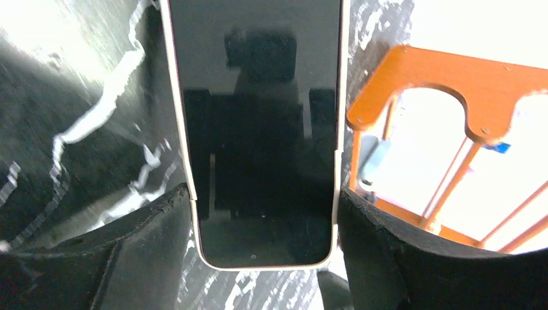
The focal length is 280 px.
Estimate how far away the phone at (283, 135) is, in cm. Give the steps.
Physical span ≈ 7.2 cm
Endpoints: (179, 135), (343, 135)
Span in the image = 343 − 179 = 164 px
Distance from the camera = focal length × physical span / span in the image = 280 × 7.2 / 164 = 12.3 cm
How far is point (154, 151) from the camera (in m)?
0.142
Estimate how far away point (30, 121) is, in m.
0.094
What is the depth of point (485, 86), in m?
0.354
